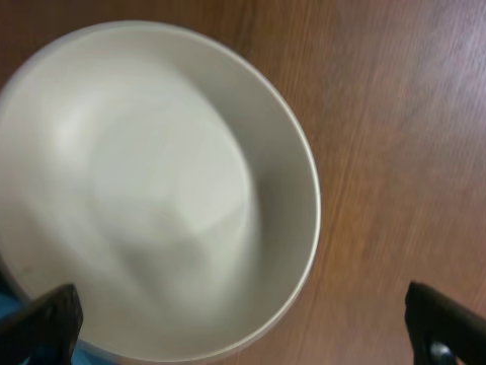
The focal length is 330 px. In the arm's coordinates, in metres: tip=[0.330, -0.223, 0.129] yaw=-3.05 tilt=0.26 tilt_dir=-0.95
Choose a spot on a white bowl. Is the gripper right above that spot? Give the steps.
White bowl: pixel (148, 184)
Going straight down, the gripper lands at: (263, 194)
Error right in the picture ≈ -0.081 m
Error up in the picture ≈ 0.004 m
Picture right, in the arm's axes = (cos(yaw), sin(yaw)) = (cos(-3.05), sin(-3.05)) = (-0.996, -0.091)
Picture up, in the arm's axes = (-sin(yaw), cos(yaw)) = (0.091, -0.996)
Move = error right × picture right + error up × picture up = -0.081 × (-0.996, -0.091) + 0.004 × (0.091, -0.996) = (0.081, 0.003) m
Target = tip + move = (0.330, -0.223) + (0.081, 0.003) = (0.411, -0.220) m
Length of the move = √(0.081² + 0.003²) = 0.081 m
Lined up (within 0.02 m)? 0.081 ≥ 0.02, so no
